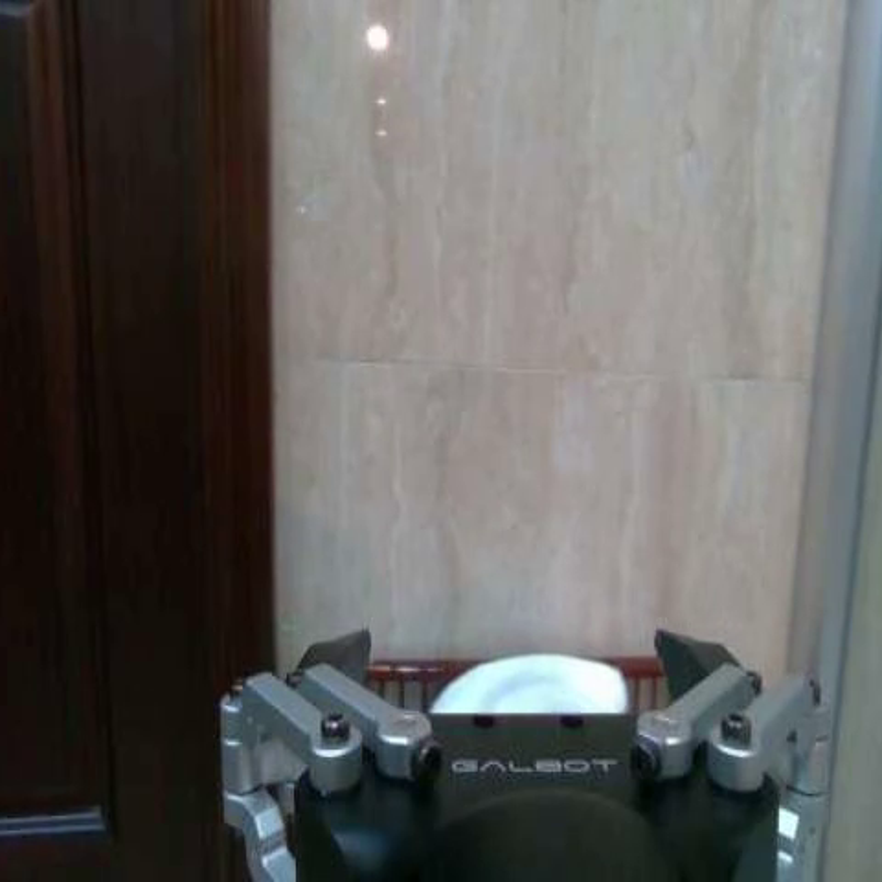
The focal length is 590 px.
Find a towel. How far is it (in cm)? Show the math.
Location: (526, 689)
Endpoints: (447, 684), (625, 684)
Size in pixels = 625 - 447 = 178 px
Actual size ~ 15.3 cm
Depth = focal length * actual size / size in pixels = 590 * 15.3 / 178 = 50.7 cm
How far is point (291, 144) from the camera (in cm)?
46.8
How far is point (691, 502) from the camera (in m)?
0.55
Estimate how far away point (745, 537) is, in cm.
56.0
